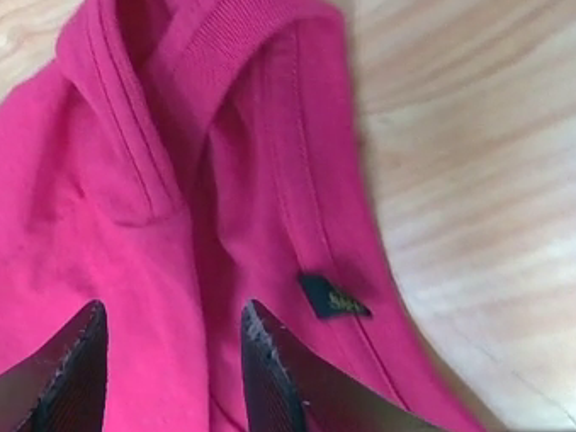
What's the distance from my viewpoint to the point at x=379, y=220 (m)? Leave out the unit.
0.193
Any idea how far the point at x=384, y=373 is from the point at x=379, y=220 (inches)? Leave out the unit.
1.8
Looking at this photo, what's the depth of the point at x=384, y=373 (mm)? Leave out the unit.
200
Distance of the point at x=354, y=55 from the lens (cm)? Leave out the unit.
18.5
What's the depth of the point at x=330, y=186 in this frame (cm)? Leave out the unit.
19.4
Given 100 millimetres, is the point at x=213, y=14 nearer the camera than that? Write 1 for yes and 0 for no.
0
